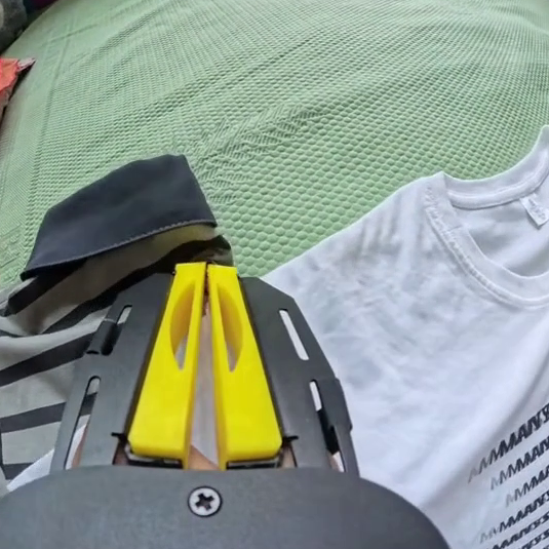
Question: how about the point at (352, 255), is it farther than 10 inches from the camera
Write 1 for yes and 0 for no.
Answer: 0

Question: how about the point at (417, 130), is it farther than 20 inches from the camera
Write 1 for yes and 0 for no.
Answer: 0

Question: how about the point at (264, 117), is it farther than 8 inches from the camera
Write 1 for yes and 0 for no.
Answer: 1

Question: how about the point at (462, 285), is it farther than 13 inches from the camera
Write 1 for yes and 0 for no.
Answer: 0

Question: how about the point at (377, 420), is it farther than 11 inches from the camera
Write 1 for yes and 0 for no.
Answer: 0

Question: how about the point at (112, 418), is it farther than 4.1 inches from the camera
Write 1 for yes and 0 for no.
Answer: 0

